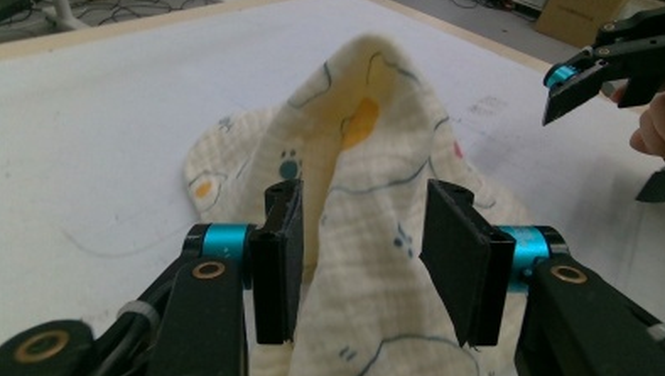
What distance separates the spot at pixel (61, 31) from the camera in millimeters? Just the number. 1563
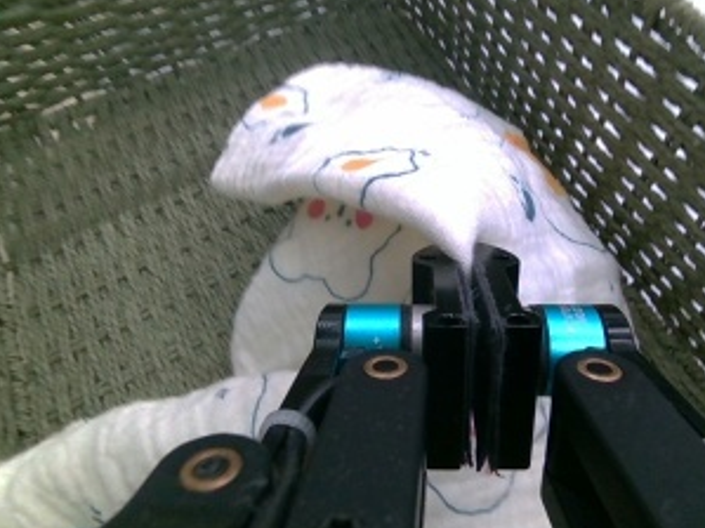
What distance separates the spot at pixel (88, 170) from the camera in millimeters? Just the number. 276
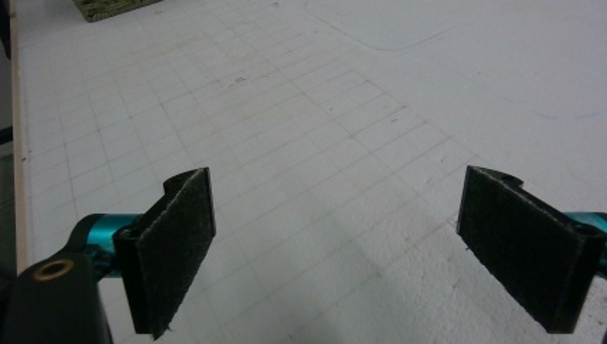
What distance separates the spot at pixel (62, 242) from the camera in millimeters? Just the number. 169
